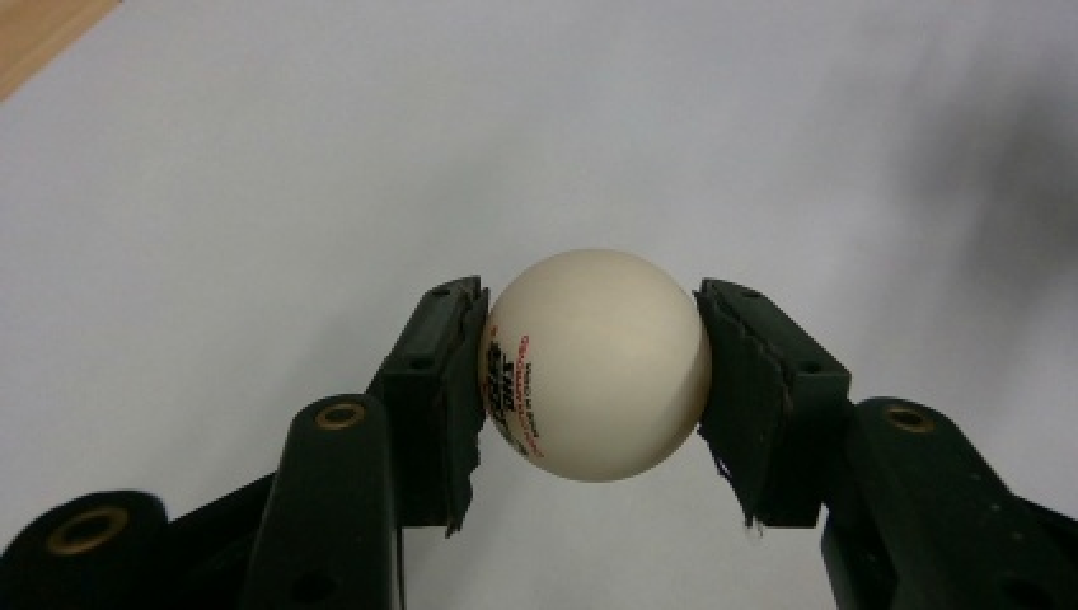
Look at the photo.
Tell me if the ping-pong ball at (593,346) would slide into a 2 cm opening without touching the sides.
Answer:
No
